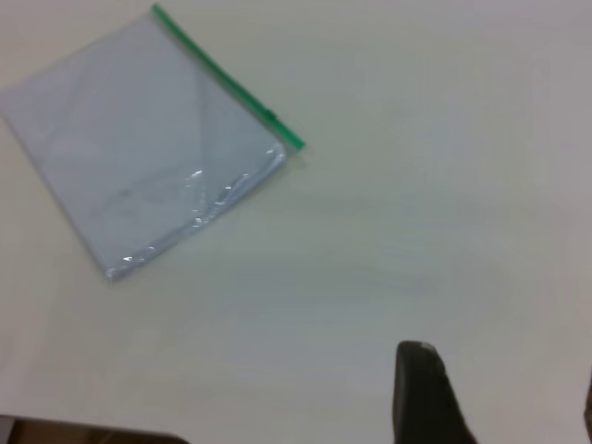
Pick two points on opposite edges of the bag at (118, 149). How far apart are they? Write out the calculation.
True size ≈ 23.2 cm
Edge pixels: (52, 192), (230, 77)
Size in the image = √((230 - 52)² + (192 - 77)²) = 212 px
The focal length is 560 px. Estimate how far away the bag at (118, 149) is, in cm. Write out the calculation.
Distance = focal length × true size / size in the image = 560 × 23.2 / 212 = 61.3 cm
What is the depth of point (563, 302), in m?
0.48
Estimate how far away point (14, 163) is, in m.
0.62
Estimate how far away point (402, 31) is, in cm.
65.8
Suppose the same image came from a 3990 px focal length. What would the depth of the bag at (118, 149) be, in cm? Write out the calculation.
Distance = focal length × true size / size in the image = 3990 × 23.2 / 212 = 436.6 cm
